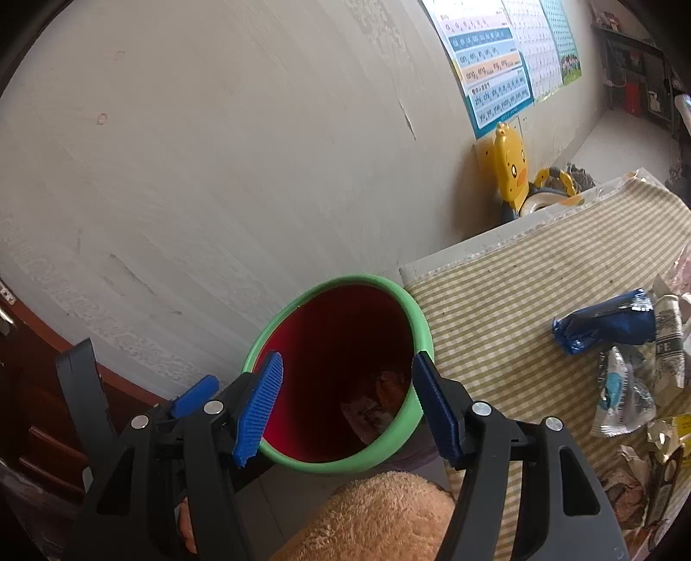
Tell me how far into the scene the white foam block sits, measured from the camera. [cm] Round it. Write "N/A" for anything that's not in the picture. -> N/A
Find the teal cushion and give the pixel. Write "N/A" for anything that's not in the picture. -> N/A
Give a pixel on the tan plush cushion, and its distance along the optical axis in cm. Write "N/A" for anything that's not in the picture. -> 380,518, 15 cm
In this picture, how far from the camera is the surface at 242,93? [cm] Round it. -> Its depth is about 30 cm.
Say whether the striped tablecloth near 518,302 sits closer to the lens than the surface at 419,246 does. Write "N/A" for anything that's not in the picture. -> Yes
